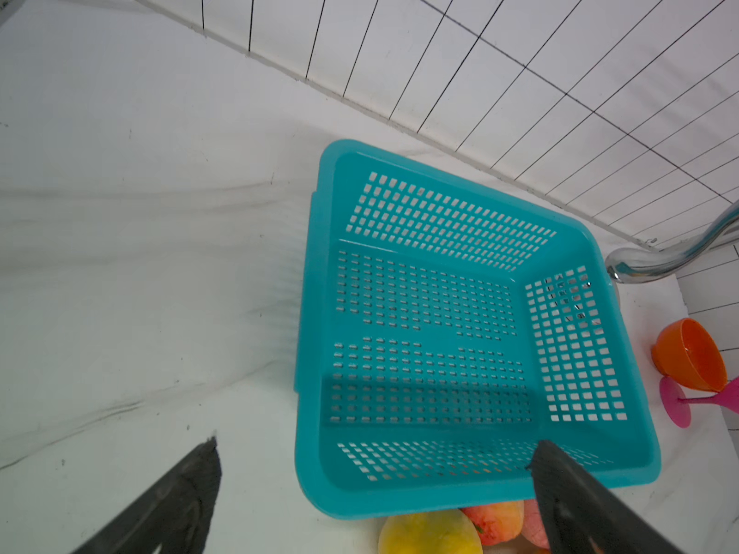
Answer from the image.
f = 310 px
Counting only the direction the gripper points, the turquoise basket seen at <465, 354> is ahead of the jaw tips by 22.7cm.
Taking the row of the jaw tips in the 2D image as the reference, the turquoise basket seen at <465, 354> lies above it.
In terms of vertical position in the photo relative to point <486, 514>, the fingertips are further up.
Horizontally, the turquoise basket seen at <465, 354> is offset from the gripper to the right.
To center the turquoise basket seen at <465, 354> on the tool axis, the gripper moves 11.9cm right and 15.4cm down.
